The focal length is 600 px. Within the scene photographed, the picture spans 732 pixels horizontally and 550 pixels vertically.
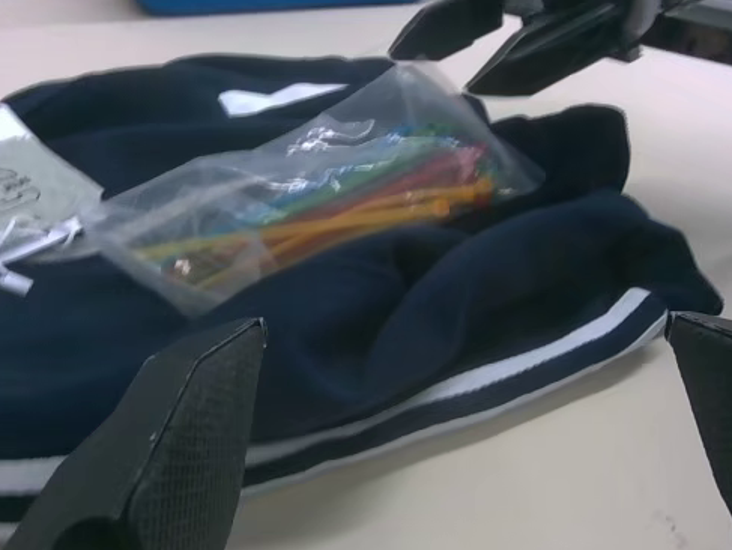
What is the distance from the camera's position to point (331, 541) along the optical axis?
16.9 centimetres

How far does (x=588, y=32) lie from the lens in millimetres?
259

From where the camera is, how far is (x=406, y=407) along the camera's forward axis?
0.189 m

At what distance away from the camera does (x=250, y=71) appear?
15.75 inches

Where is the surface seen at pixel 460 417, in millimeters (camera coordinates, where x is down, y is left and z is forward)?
(47, -31, 194)

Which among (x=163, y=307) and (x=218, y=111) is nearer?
(x=163, y=307)

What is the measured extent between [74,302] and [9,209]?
6.7cm

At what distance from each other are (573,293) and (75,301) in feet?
0.625

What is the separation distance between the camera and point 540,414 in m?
0.209

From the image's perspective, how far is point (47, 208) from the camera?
262mm

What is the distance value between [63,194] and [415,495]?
0.201m

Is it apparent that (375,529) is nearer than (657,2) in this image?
Yes

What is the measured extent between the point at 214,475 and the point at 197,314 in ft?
0.457

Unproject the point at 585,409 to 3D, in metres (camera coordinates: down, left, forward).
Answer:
(0.050, -0.081, 0.213)

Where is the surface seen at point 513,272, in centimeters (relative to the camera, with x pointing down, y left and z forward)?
(-0.1, -5.4, 21.5)

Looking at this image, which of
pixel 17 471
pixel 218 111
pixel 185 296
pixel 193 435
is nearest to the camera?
pixel 193 435

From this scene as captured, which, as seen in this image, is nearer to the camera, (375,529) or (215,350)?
(215,350)

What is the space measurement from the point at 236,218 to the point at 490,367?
0.368 ft

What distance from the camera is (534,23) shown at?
268 mm

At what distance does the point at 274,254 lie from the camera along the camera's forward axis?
22.4 centimetres

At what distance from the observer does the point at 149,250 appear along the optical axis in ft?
0.759

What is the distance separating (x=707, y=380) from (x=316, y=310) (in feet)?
0.374

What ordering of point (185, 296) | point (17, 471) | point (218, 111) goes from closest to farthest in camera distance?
point (17, 471), point (185, 296), point (218, 111)
